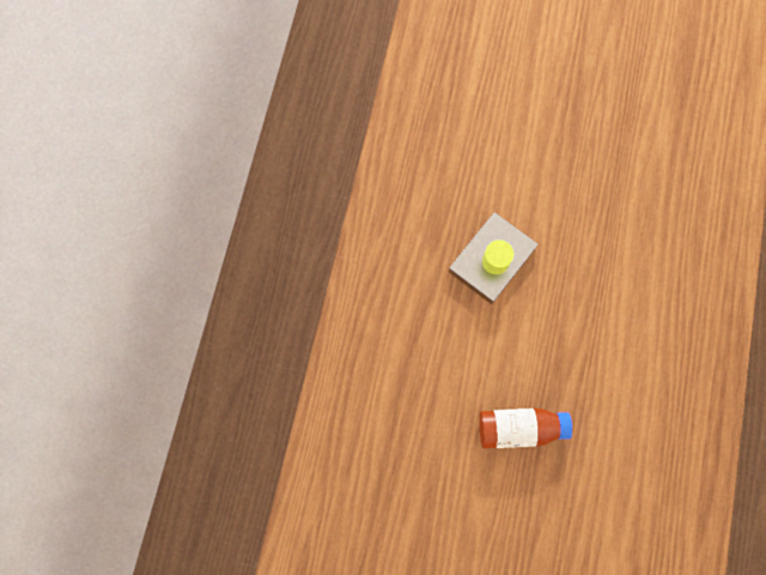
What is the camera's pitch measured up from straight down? 15°
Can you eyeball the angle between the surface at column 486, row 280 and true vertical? 90°
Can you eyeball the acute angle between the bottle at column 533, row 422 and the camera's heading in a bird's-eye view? 88°
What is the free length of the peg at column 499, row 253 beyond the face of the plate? 3.1 centimetres
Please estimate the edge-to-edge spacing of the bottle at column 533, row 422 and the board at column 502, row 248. 13.1 centimetres
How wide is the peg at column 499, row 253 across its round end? 3.4 centimetres
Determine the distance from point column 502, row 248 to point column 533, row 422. 20.5 centimetres
